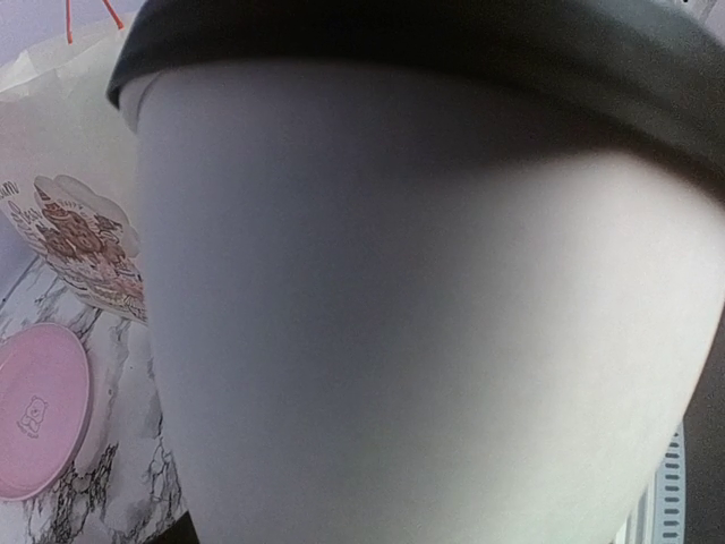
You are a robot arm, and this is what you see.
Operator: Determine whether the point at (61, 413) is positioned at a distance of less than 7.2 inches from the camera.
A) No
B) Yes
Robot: A
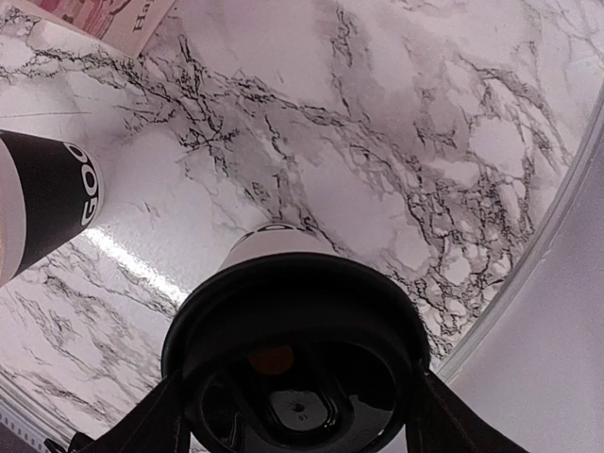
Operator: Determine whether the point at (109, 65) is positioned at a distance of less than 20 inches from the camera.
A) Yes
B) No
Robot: A
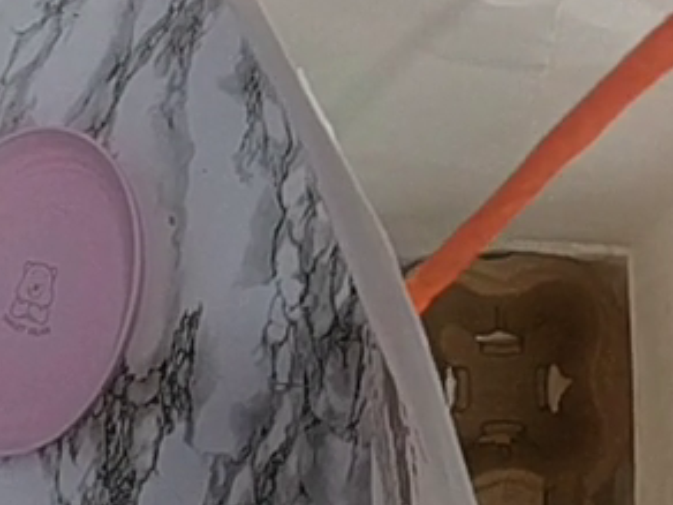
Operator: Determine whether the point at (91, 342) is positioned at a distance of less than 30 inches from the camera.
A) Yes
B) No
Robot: A
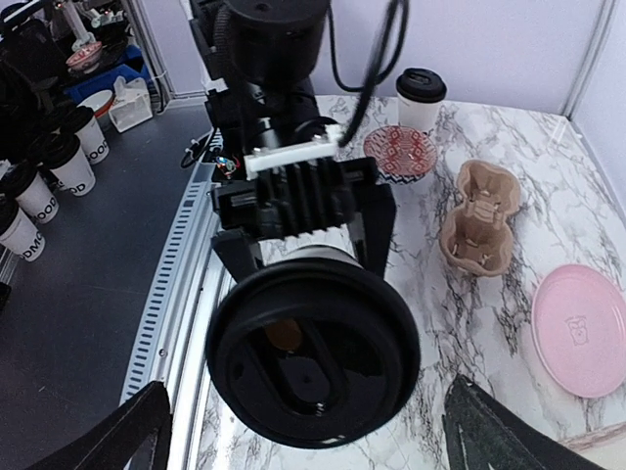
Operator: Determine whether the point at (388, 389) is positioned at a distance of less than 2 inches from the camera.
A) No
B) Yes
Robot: A
